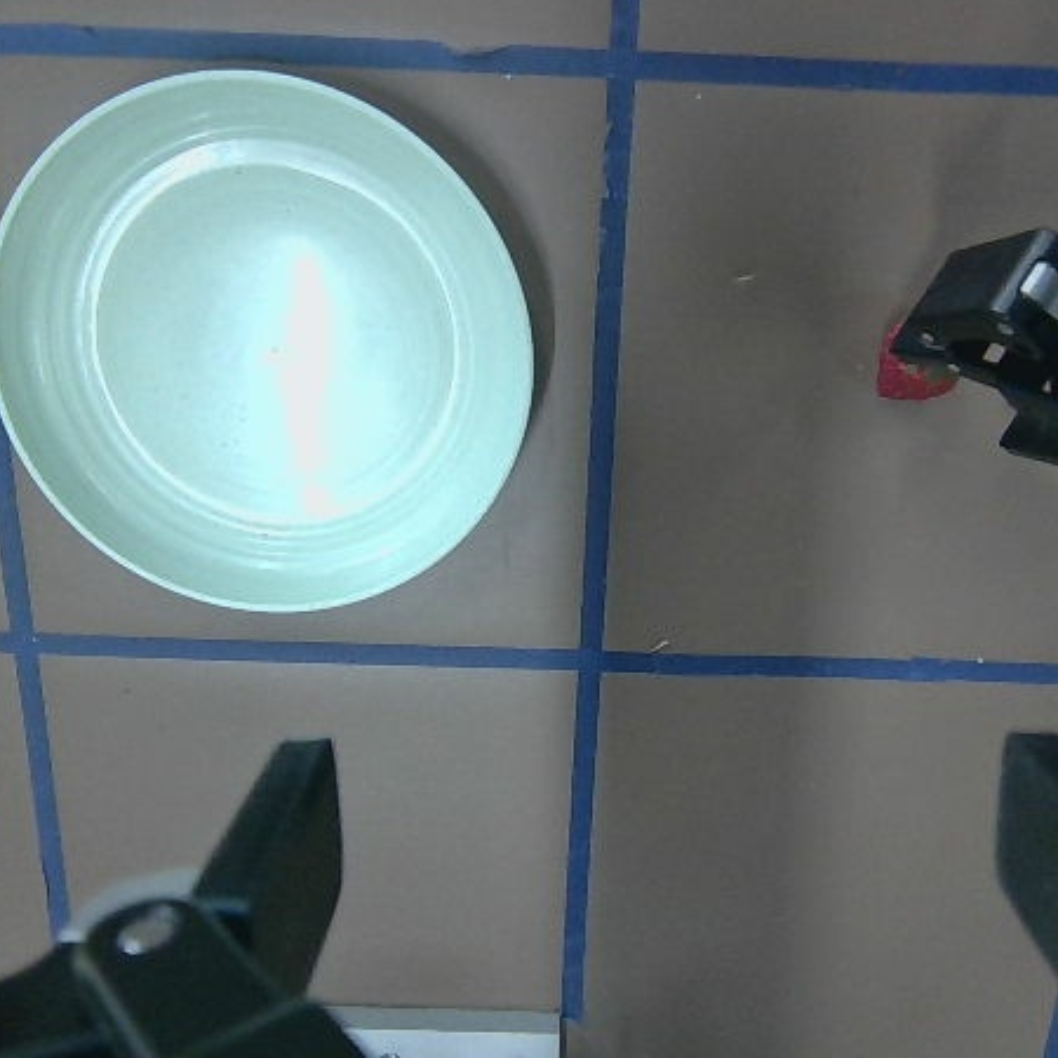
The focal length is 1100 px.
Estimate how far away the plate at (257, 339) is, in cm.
40.8
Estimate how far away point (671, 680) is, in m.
0.47
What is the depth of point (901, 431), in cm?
43.9
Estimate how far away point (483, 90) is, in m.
0.40
